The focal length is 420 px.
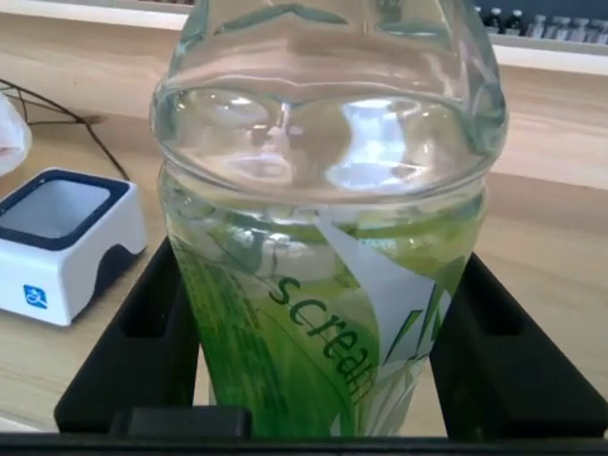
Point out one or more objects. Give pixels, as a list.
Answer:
- bottle (331,253)

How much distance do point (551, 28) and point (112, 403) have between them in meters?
1.96

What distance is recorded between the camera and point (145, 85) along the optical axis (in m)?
0.63

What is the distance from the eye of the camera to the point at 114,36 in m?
0.60

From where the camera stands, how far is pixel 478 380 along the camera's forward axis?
0.08 meters

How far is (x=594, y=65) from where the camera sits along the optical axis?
42.2 cm

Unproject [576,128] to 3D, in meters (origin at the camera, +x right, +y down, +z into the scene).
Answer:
(0.332, -0.122, 0.525)

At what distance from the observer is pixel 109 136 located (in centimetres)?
58.7

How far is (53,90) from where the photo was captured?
67.2 cm

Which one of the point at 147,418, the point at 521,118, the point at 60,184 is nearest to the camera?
the point at 147,418

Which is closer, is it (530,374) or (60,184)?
(530,374)

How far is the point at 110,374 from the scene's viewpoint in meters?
0.07

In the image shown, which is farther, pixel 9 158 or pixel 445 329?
pixel 9 158

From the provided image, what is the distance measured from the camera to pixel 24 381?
9.82 inches

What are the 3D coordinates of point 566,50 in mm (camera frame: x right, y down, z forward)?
(264, -179, 432)

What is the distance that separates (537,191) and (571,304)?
0.22 metres

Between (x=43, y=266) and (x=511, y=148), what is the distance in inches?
21.48

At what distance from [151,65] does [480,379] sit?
25.93 inches
